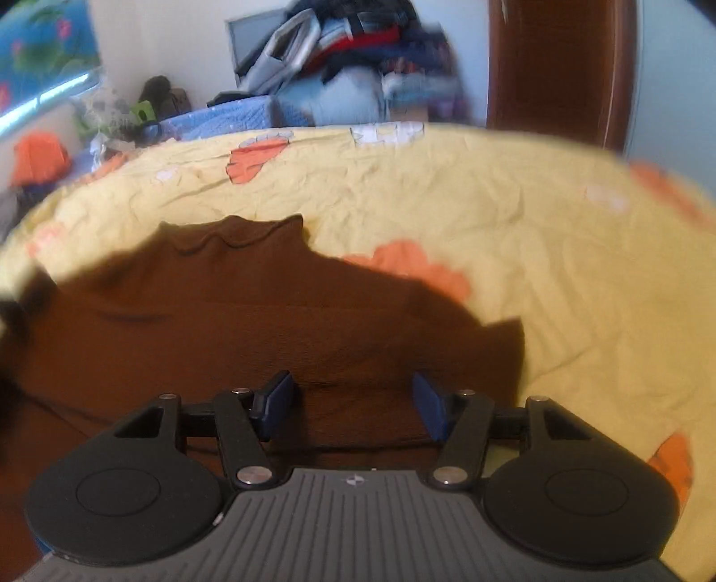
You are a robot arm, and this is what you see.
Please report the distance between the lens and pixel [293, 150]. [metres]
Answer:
Looks like 0.415 metres.
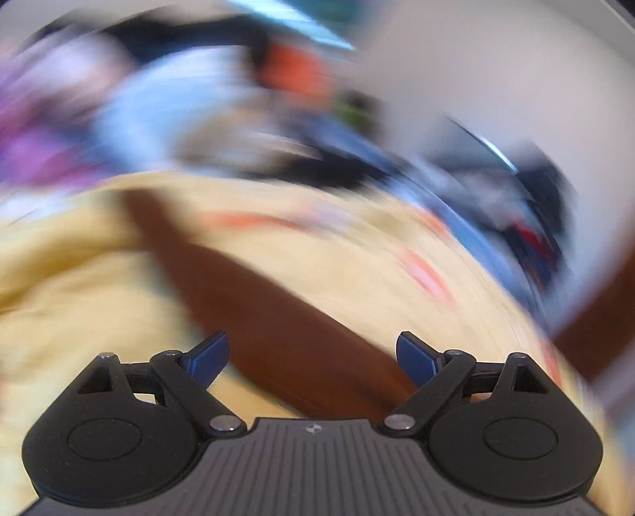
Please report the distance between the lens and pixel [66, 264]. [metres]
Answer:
Looks like 0.147 metres.
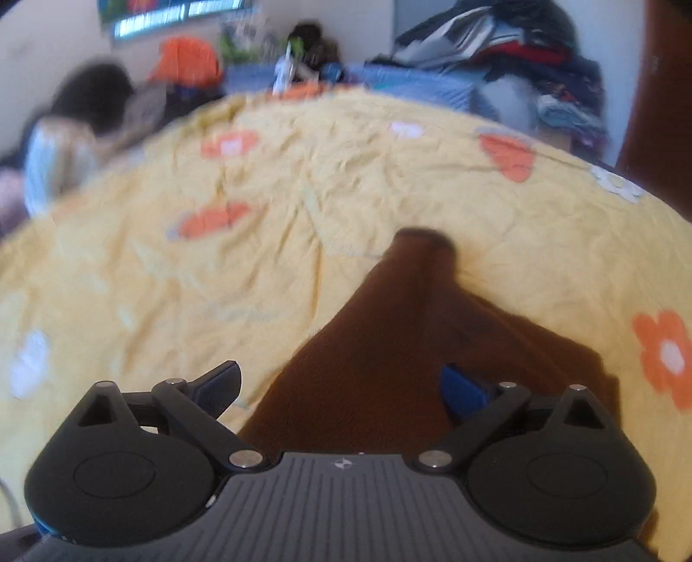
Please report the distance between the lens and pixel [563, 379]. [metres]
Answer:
Looks like 0.127 metres.
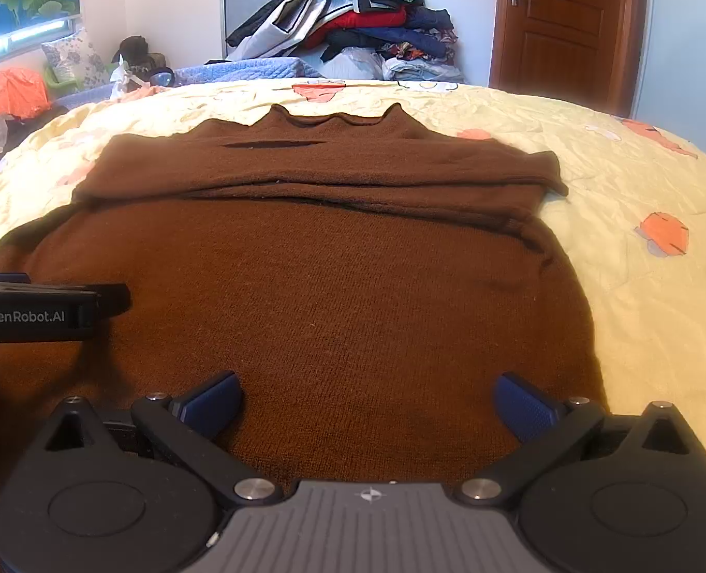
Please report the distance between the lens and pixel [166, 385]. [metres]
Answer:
Looks like 0.143 metres.
